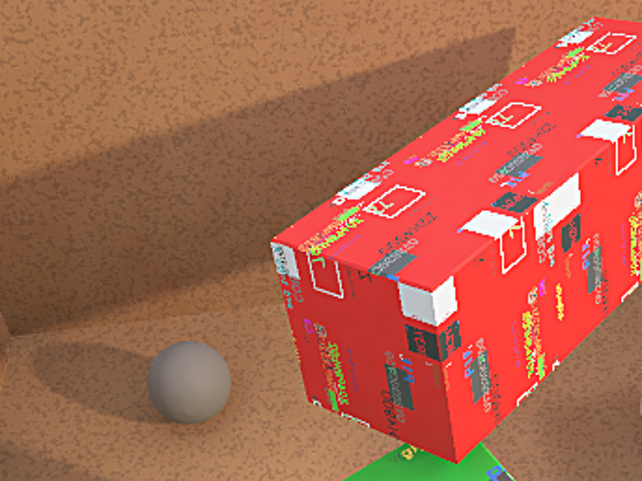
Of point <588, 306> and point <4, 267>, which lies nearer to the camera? Point <588, 306>
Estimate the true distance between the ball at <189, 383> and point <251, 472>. Around 5.0 centimetres
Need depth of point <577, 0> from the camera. Around 50.4 centimetres
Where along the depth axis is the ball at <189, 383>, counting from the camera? Around 52.9 centimetres
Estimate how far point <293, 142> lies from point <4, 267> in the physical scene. Around 16.2 centimetres
